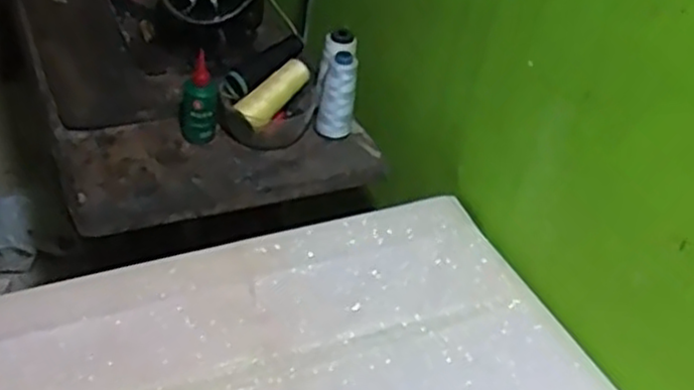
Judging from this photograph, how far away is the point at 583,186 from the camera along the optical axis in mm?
737

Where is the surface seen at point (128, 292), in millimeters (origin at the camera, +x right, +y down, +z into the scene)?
(-212, 95, 723)

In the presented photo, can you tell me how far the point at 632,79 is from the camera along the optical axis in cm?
64.8

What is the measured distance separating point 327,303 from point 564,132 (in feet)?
0.919

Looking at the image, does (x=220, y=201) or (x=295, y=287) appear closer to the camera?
(x=295, y=287)

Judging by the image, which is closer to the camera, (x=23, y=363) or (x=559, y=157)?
(x=23, y=363)

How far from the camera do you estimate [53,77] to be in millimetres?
922

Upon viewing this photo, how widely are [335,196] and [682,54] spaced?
443 mm

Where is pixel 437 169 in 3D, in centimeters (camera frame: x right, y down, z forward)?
(10.6, -3.0, 90.9)

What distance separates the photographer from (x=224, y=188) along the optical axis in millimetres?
867

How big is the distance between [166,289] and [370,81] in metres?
0.420

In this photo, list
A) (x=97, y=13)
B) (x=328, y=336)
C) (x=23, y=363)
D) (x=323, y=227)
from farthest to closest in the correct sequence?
(x=97, y=13) > (x=323, y=227) > (x=328, y=336) > (x=23, y=363)

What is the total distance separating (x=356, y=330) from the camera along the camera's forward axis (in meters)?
0.736

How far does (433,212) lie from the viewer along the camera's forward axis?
2.826ft

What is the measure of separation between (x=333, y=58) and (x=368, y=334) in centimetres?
34.0

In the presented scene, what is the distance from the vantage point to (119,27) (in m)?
1.031

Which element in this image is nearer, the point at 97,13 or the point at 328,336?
the point at 328,336

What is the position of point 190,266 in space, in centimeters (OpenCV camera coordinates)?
(-15.7, 7.2, 75.5)

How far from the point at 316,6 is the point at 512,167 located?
416 millimetres

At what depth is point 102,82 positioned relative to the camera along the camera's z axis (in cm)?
94.2

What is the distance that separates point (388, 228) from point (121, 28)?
49.3 centimetres

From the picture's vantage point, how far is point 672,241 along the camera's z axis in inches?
25.43

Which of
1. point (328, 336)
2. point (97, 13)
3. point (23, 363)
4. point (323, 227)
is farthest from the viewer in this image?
point (97, 13)
